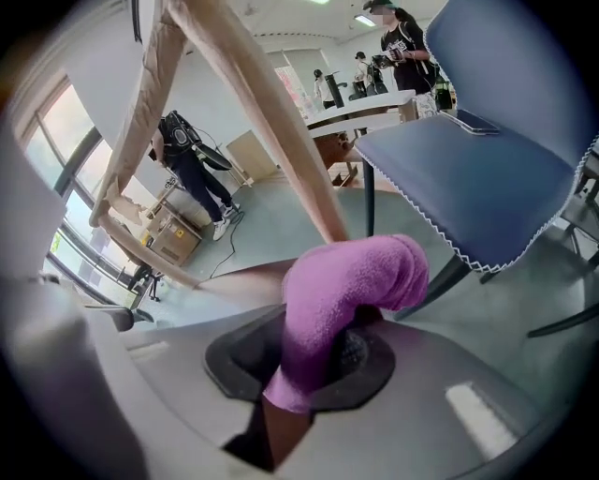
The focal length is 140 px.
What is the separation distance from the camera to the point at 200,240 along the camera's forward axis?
1.641 meters

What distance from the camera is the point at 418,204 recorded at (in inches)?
5.31

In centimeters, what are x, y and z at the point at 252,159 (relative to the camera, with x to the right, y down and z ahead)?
(-93.2, -141.8, 233.5)

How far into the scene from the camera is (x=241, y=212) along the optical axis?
1.500 m

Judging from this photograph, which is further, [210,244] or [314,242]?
[210,244]

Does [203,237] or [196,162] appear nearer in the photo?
[196,162]

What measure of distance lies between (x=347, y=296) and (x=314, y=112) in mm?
952

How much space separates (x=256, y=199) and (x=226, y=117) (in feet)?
5.929

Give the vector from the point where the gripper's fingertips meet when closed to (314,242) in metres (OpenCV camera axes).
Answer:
(0.065, -0.024, 0.627)

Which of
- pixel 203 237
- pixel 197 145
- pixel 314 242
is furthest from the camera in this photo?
pixel 203 237

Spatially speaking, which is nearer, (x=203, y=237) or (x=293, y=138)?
(x=293, y=138)

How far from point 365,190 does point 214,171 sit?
233.7 centimetres

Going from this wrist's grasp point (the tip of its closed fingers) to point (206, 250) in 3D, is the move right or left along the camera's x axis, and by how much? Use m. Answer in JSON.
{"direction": "left", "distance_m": 1.045}

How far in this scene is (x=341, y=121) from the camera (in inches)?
21.95

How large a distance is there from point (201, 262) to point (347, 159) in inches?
63.38

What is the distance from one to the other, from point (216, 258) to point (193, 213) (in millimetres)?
1194

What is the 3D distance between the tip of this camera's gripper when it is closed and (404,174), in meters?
0.216

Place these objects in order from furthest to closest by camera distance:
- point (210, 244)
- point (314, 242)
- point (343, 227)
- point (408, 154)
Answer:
1. point (210, 244)
2. point (314, 242)
3. point (408, 154)
4. point (343, 227)

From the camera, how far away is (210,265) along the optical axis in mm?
1124

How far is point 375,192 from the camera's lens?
30.00 inches

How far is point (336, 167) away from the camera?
4.458 ft

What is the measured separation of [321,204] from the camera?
0.325 feet

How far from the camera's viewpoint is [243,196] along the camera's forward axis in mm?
1816

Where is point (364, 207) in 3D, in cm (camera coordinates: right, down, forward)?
(34.1, -16.2, 73.8)

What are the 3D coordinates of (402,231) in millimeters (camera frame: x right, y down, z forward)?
(429, -25, 533)

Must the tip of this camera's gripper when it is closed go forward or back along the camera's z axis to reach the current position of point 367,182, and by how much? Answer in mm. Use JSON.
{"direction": "forward", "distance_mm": 236}

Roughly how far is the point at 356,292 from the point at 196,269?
5.398 ft
